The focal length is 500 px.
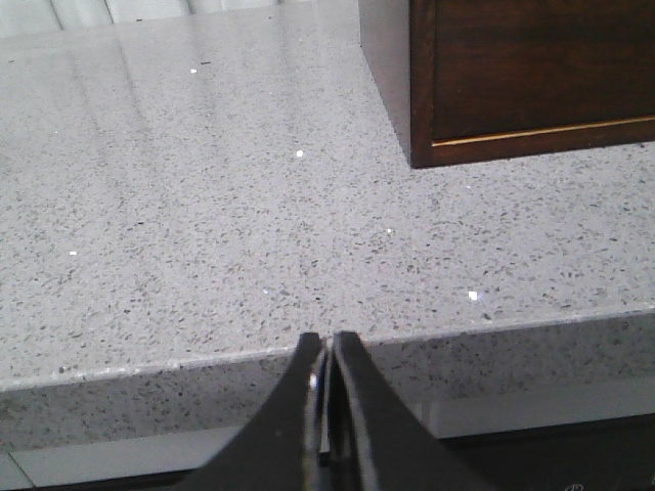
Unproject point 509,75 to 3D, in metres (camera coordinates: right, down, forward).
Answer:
(0.091, -0.075, 0.254)

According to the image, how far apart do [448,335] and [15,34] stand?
823 mm

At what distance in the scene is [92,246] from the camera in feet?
0.854

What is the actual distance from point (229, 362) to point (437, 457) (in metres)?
0.135

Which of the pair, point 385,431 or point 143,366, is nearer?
point 385,431

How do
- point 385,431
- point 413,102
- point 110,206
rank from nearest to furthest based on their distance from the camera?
point 385,431
point 413,102
point 110,206

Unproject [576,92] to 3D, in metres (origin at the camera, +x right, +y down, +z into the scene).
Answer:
(0.128, -0.068, 0.261)

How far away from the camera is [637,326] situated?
0.185m

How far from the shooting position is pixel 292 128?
0.354 meters

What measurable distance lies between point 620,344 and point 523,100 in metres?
0.132

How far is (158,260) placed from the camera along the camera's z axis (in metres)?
0.243

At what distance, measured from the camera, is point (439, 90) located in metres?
0.257

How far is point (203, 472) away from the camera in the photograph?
0.061 meters

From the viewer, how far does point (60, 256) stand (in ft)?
0.840

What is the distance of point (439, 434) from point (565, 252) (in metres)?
0.094

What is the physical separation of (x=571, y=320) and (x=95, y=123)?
1.230ft

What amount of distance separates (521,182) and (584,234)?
4.8 centimetres

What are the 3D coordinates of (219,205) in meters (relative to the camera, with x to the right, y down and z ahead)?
(-0.060, -0.011, 0.279)

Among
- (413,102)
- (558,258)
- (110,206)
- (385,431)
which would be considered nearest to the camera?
(385,431)

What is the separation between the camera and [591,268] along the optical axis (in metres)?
0.201

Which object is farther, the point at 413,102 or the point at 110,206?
the point at 110,206

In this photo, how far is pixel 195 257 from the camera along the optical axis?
9.50 inches

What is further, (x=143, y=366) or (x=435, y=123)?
(x=435, y=123)
